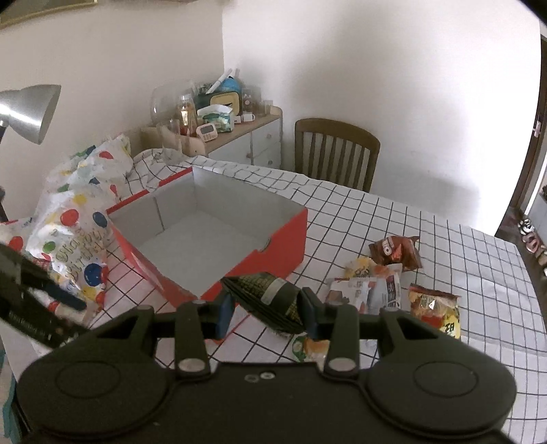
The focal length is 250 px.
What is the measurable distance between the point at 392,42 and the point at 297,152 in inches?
28.96

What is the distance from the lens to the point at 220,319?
93 millimetres

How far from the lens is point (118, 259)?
0.423 meters

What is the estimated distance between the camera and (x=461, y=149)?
2.813ft

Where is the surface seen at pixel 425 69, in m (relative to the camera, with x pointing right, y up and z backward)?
(0.656, 0.685, -0.748)

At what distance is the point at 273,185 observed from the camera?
0.627 m

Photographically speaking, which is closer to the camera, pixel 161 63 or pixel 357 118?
pixel 161 63

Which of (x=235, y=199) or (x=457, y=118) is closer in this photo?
(x=235, y=199)

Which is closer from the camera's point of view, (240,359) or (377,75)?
(240,359)

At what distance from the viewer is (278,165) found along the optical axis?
1312mm

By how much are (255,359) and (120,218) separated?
1.058ft

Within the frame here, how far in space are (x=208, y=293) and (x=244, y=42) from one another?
1300 mm

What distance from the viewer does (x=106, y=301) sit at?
0.347 meters

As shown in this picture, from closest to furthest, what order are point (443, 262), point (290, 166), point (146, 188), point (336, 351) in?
point (336, 351) → point (443, 262) → point (146, 188) → point (290, 166)

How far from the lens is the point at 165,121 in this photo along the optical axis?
2.322ft

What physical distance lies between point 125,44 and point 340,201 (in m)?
0.936

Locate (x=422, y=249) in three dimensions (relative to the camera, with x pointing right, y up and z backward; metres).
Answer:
(0.303, -0.033, -0.435)

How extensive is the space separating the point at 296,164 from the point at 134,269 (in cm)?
104.9

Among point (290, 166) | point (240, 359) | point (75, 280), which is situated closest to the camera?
point (240, 359)

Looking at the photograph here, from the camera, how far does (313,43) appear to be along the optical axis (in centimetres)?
90.6

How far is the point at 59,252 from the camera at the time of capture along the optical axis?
1.110ft

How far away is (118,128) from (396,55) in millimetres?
1159

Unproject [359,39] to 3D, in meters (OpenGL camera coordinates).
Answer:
(0.393, 0.830, -0.806)
